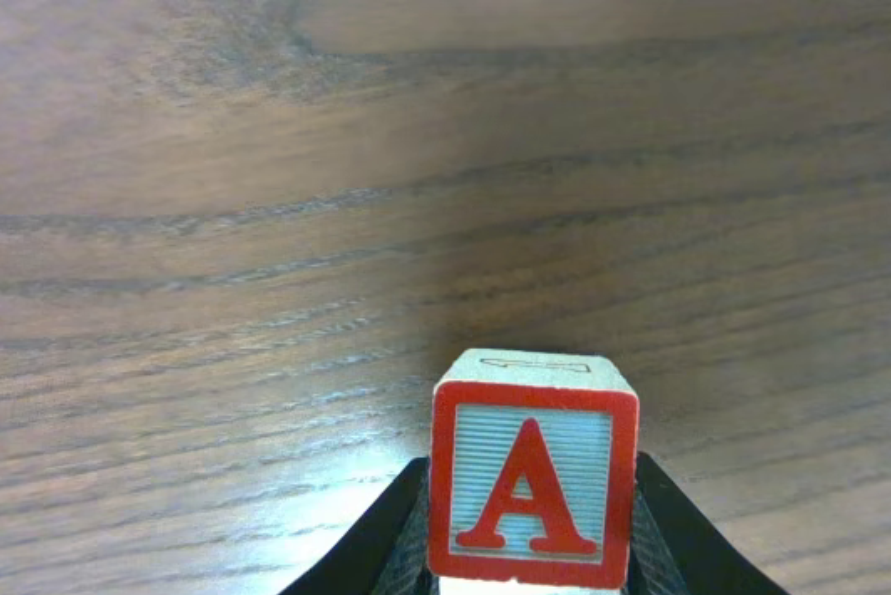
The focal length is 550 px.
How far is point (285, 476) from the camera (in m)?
0.113
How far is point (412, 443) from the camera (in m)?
0.112
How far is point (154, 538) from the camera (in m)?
0.114
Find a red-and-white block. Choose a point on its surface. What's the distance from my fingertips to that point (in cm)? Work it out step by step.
Where the fingertips would meet: at (519, 499), depth ≈ 9.5 cm
Red-and-white block: at (535, 411), depth ≈ 8.0 cm
Forward = object depth − fingertip depth = 8.0 − 9.5 = -1.5 cm
Right of the fingertips ≈ 0.2 cm
Down from the fingertips ≈ -1.8 cm
Straight-line distance = √(forward² + right² + down²) = √((-1.5)² + 0.2² + (-1.8)²) = 2.4 cm
